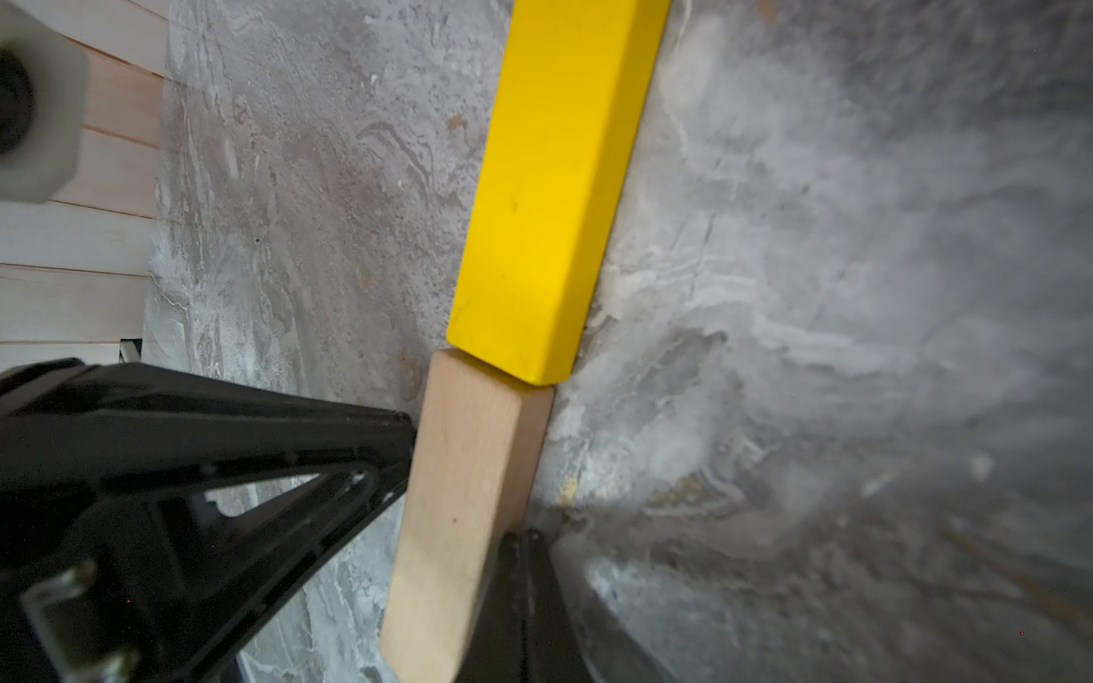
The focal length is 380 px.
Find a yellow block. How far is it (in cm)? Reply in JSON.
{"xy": [582, 46], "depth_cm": 7.1}
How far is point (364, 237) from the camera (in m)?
0.14
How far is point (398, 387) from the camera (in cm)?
13.0
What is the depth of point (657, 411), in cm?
7.9
